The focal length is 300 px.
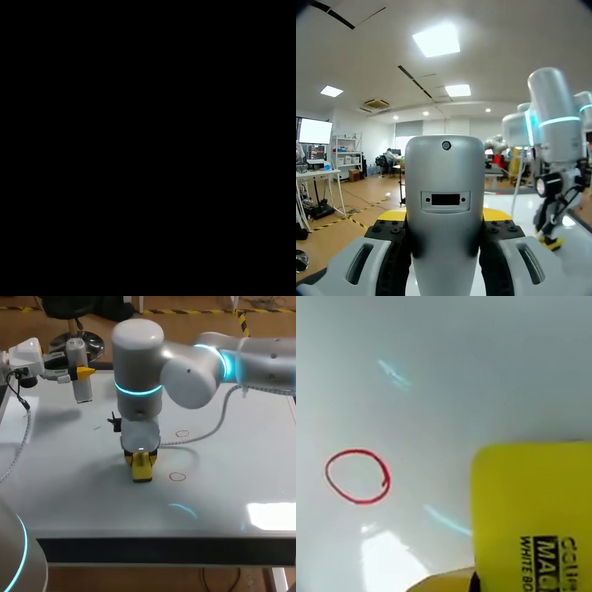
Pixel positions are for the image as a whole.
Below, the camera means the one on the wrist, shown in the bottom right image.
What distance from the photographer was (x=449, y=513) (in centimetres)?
13.1

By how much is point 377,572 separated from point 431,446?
7.0cm

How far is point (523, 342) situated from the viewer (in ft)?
0.425

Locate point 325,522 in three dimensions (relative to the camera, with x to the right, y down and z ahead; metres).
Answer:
(-0.069, 0.041, 0.155)

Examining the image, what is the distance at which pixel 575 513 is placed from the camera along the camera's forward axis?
0.276ft

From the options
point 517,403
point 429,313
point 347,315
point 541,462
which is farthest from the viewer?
point 347,315

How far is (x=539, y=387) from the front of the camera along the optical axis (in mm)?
125

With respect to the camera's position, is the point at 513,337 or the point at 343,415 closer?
the point at 513,337

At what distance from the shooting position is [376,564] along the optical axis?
0.464ft

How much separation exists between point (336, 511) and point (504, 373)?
0.112m

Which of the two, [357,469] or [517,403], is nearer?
[517,403]

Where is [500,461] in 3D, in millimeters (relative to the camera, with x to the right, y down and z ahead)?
(18, 5, 94)

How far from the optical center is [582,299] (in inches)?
4.83

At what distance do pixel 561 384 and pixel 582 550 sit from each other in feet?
0.239

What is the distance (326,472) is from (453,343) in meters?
0.096

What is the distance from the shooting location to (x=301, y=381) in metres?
0.174

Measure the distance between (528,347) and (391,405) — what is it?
0.072 meters

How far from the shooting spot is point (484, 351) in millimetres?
135

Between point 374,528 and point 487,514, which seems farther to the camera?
point 374,528

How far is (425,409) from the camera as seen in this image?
141 millimetres

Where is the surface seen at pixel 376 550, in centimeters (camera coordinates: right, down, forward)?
(-3.7, 5.2, 14.2)

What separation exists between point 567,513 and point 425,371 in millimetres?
94

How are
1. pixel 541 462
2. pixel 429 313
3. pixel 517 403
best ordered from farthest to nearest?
1. pixel 429 313
2. pixel 517 403
3. pixel 541 462
